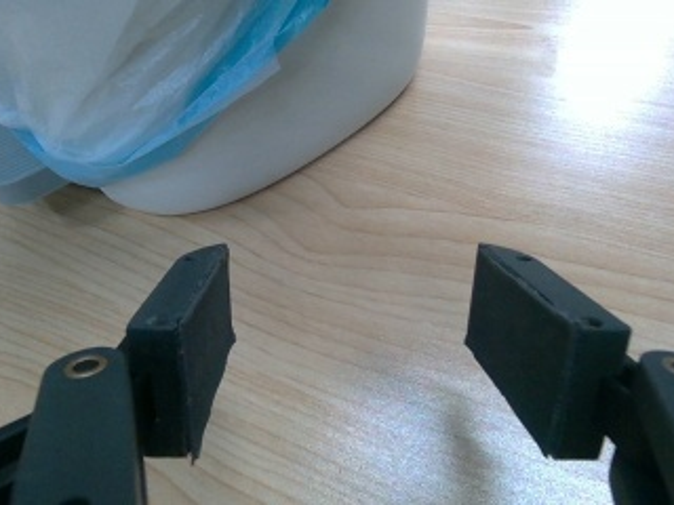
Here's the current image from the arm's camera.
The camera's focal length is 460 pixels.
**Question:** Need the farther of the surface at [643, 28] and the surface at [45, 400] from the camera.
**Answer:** surface at [643, 28]

